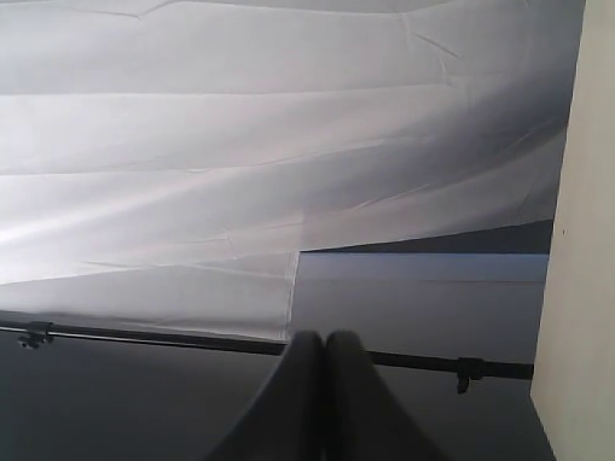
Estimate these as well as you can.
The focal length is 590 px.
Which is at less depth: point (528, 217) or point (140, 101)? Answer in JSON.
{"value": "point (140, 101)"}
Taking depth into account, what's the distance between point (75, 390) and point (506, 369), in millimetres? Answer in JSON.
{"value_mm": 683}
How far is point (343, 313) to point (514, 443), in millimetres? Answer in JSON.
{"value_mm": 354}
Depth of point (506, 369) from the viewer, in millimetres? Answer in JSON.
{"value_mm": 920}
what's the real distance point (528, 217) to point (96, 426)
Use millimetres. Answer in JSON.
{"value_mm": 782}
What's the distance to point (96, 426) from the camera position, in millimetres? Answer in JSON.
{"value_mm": 971}
